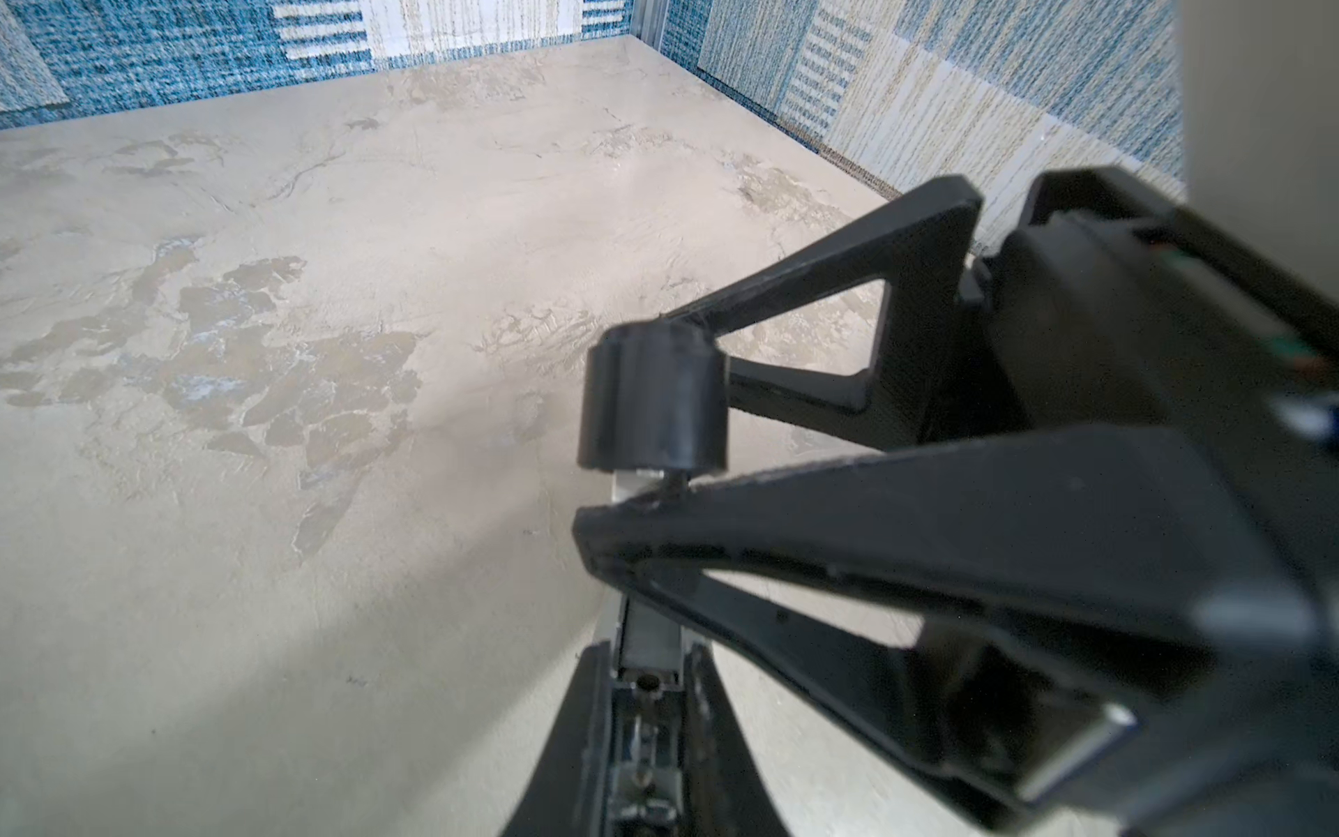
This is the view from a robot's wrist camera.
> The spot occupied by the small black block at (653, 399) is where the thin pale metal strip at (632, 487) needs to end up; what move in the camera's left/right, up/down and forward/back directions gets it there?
right 0.1 inches; up 0.6 inches; back 0.2 inches
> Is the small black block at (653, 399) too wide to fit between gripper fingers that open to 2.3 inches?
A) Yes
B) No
B
